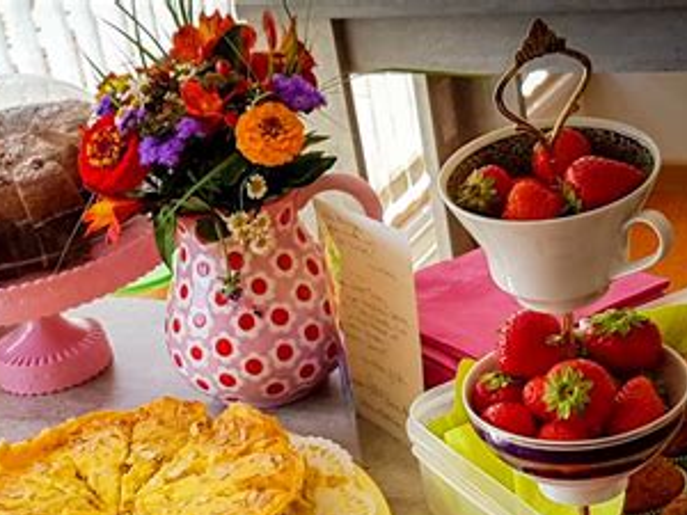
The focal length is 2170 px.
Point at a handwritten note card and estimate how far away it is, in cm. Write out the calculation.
Pixel: (376, 314)
Edges: (353, 209), (399, 436)
Span in the image = √((399 - 353)² + (436 - 209)²) = 232 px
Actual span ≈ 18.1 cm
Depth = focal length × actual span / span in the image = 2170 × 18.1 / 232 = 169.3 cm
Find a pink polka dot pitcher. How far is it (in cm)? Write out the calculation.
Pixel: (257, 305)
Edges: (207, 392), (333, 175)
Span in the image = √((333 - 207)² + (392 - 175)²) = 251 px
Actual span ≈ 20.5 cm
Depth = focal length × actual span / span in the image = 2170 × 20.5 / 251 = 177.2 cm
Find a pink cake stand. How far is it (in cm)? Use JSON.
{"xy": [30, 314], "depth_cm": 186.9}
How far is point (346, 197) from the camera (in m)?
1.771
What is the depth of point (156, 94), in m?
1.690
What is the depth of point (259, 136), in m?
1.643
